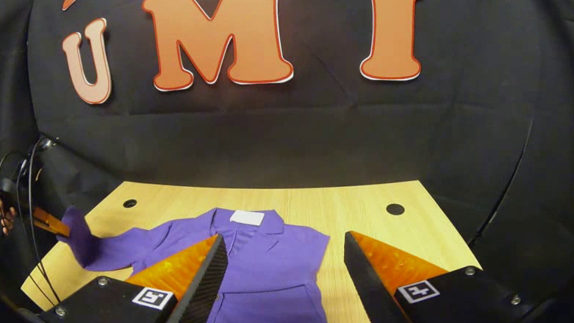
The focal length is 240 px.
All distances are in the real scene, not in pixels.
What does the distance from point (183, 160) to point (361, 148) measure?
0.53 m

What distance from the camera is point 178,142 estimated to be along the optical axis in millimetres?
640

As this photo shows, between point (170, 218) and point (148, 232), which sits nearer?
point (148, 232)

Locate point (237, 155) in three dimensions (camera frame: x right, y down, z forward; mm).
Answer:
(-142, -18, 664)

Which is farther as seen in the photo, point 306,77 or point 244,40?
point 306,77

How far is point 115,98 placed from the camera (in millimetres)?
545

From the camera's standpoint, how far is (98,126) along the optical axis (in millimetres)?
606

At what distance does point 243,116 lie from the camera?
22.59 inches

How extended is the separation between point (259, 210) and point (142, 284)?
0.57 meters

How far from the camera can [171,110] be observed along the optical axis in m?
0.57

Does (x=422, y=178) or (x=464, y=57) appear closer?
(x=464, y=57)

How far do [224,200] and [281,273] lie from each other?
348 millimetres

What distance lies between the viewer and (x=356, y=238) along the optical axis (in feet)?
0.46

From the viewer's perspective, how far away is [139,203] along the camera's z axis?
66.3cm

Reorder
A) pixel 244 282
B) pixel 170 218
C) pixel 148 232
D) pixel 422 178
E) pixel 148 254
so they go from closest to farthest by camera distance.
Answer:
pixel 244 282, pixel 148 254, pixel 148 232, pixel 170 218, pixel 422 178

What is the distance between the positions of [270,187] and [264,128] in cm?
24.5

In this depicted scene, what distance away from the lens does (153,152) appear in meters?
0.67

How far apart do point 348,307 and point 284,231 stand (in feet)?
0.88

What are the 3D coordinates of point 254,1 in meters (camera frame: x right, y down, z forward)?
(-0.064, -0.371, 0.379)

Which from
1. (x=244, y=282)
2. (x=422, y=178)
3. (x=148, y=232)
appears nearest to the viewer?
(x=244, y=282)

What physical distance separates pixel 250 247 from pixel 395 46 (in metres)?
0.60

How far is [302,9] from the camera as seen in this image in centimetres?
39.0

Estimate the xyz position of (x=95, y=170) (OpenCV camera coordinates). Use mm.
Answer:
(-741, 62, 702)
